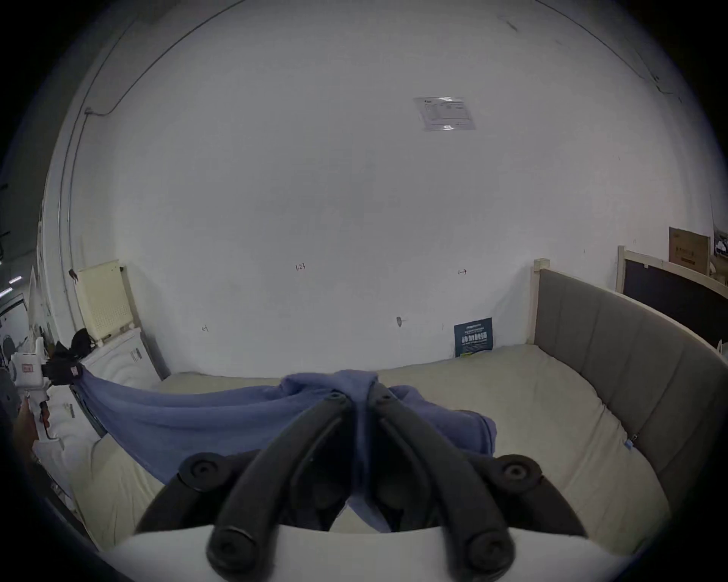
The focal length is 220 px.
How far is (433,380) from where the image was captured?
710 mm

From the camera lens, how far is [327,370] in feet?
2.99

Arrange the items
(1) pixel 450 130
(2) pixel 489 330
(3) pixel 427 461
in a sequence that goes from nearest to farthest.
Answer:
(3) pixel 427 461 < (1) pixel 450 130 < (2) pixel 489 330

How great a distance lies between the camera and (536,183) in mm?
638

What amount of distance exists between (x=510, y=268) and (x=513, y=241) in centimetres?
11.2

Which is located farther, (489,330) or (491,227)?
(489,330)

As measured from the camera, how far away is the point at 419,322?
0.83 m

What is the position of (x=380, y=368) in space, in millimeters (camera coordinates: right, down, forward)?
(72, 330, 890)

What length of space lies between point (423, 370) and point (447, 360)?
113mm

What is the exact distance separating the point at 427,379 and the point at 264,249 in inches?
31.66

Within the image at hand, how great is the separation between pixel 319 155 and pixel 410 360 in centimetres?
89.9

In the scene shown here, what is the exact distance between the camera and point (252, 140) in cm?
67.4

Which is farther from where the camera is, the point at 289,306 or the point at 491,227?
the point at 289,306

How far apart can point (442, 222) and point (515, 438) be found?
0.72m

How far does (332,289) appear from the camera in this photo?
2.688 feet

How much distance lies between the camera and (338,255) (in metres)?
0.79

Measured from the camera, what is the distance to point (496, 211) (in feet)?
2.28

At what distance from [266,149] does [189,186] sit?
46.5 centimetres

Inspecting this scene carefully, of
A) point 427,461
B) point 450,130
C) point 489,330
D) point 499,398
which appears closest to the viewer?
point 427,461

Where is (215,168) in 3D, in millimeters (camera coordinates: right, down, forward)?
(-666, -551, 711)

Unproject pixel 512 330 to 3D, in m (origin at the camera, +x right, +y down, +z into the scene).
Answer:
(0.662, 0.173, 0.809)

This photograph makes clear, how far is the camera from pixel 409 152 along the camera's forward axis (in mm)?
666

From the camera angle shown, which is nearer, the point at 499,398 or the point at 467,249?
the point at 499,398
